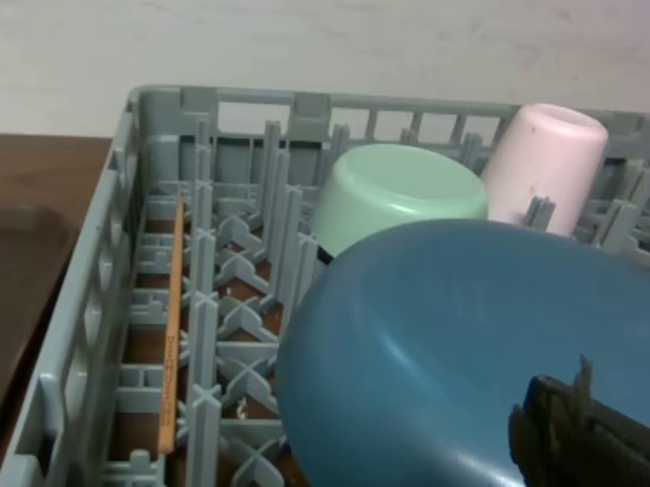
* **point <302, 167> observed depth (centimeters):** 50.0
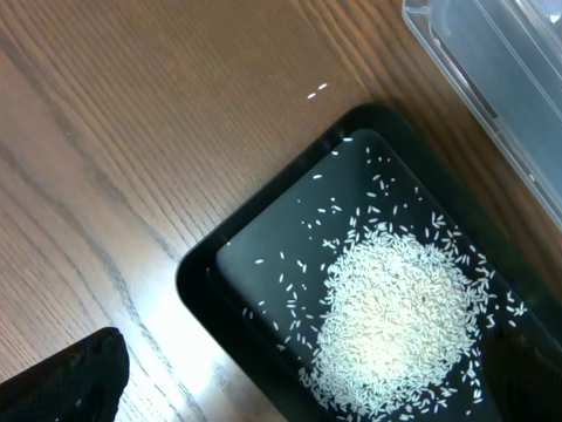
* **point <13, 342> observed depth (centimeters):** 31.6
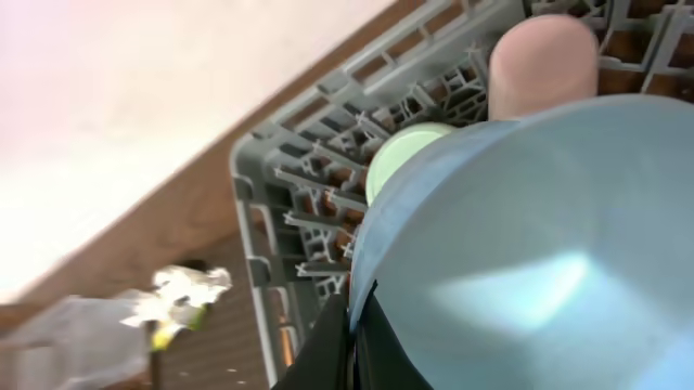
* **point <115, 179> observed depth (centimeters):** 59.7
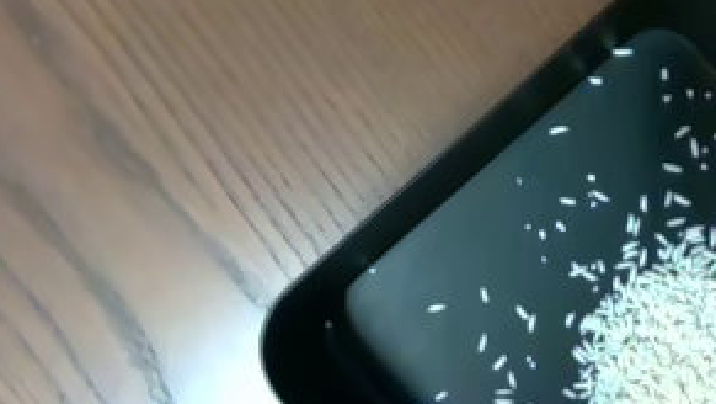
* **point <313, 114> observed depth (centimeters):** 29.9
